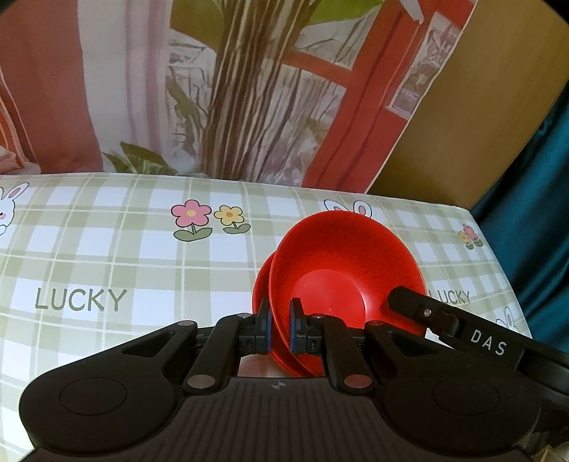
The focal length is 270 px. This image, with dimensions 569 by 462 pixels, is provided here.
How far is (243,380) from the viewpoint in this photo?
61 mm

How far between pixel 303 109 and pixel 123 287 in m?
0.240

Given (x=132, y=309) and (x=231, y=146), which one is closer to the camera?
(x=132, y=309)

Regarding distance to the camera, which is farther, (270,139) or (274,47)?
(270,139)

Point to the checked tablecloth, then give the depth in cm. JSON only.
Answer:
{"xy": [107, 249], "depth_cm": 19.9}

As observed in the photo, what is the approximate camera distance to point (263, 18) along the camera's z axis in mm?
169

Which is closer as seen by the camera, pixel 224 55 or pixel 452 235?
pixel 224 55

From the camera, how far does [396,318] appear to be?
18.0cm

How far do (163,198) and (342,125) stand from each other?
0.683 ft

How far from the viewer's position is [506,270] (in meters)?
0.417

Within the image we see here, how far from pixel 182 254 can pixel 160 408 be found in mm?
182

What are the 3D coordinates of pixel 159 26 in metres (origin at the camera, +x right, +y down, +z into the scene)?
(-0.098, -0.177, 0.155)

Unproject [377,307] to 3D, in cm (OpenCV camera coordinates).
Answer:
(8.0, 5.4, 19.9)

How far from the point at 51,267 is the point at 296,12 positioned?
11.84 inches

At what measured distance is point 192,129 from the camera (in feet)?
0.867

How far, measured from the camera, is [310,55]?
0.676 feet

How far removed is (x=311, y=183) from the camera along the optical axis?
0.357m

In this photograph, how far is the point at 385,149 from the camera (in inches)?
12.27
